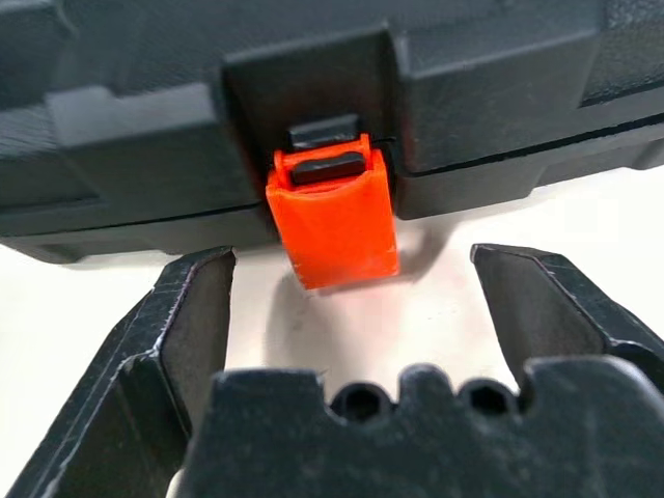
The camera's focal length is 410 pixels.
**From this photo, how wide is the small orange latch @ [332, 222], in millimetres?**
That'd be about 27 mm.

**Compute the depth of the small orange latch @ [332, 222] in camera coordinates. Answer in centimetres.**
Roughly 9.4 cm from the viewpoint.

